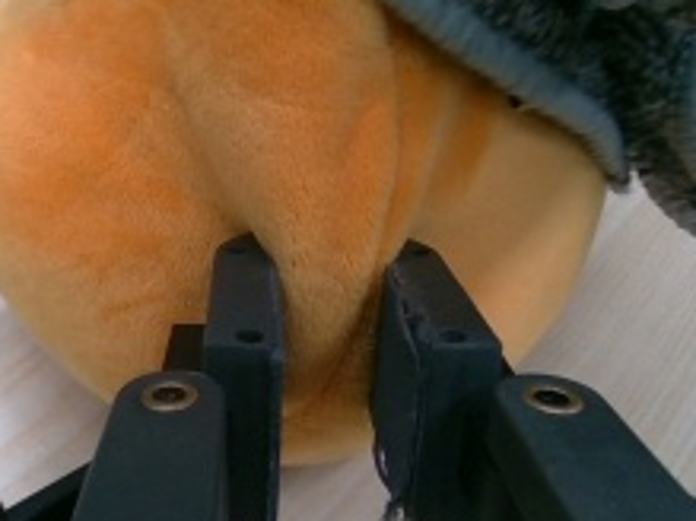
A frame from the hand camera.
- depth of the orange plush toy at column 227, row 163
Answer in inches. Number only.
= 3.7
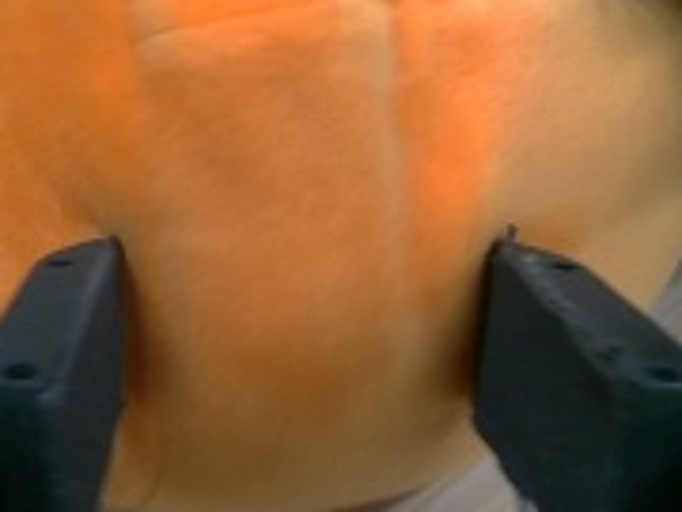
- depth of the spot at pixel column 297, row 256
Answer in inches. Number only.
= 3.8
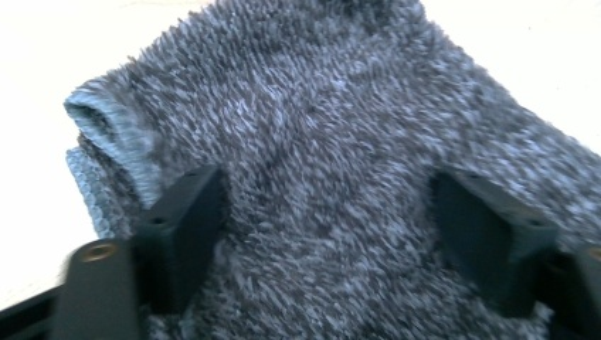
- depth of the spot at pixel column 257, row 125
Answer in inches. Number only.
= 4.5
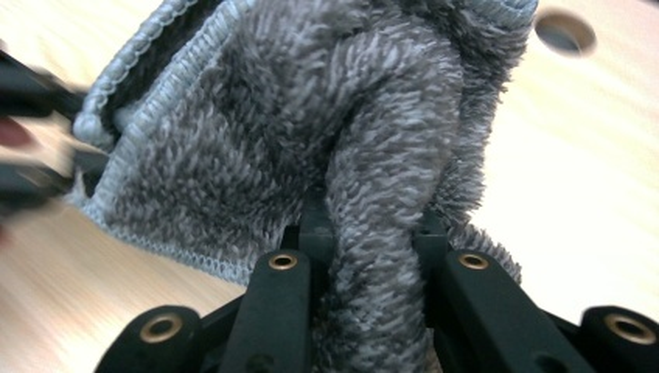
- depth of the grey fleecy cloth at column 311, row 117
Answer in inches. Number only.
= 3.2
